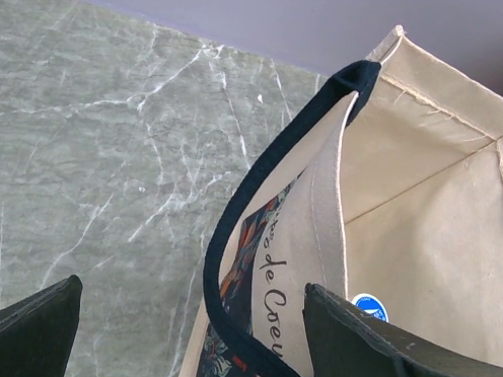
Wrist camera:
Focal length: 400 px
Vertical direction in the photo, the navy strap at (x=357, y=77) to the bag at (x=401, y=173): down.
Increasing the gripper's distance from the navy strap at (x=357, y=77) requires a lateral move to the left.
Pushing the bag at (x=401, y=173) to the navy strap at (x=357, y=77) moves it, in depth from the camera, closer
From the camera's view, the hand is located, with respect to the bag at (x=401, y=173), on the left.
